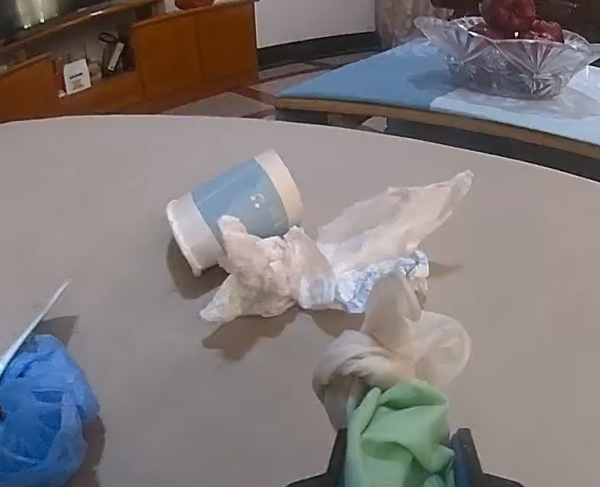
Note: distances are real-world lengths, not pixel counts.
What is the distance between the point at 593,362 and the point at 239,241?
0.170m

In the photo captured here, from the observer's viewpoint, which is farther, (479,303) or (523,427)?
(479,303)

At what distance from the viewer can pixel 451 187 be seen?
230 mm

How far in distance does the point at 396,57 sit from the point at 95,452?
0.793m

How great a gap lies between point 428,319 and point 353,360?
0.027 metres

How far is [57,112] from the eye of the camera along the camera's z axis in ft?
7.661

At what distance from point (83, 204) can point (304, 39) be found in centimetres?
342.6

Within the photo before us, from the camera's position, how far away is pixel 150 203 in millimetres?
368

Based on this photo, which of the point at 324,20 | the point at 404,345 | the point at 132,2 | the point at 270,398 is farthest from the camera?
the point at 324,20

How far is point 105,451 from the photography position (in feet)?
0.566

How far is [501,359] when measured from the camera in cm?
18.7

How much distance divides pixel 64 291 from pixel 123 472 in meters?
0.155

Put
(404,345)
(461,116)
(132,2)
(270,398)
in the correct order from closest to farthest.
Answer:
1. (404,345)
2. (270,398)
3. (461,116)
4. (132,2)

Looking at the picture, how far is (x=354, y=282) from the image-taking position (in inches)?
8.67

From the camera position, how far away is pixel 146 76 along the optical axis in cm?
258.8

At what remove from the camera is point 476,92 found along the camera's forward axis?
0.561 meters

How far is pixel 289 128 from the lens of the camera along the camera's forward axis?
18.67 inches

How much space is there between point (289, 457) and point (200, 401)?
1.95 inches

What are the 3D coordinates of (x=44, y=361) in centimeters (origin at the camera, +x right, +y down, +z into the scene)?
(-11.3, 4.4, 17.5)

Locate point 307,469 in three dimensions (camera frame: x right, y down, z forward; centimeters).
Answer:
(0.0, 8.2, 15.6)

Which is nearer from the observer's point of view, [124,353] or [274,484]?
[274,484]

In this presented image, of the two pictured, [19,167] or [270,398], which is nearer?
[270,398]

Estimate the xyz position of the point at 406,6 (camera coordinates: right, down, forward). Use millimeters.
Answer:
(744, -1956, 3371)
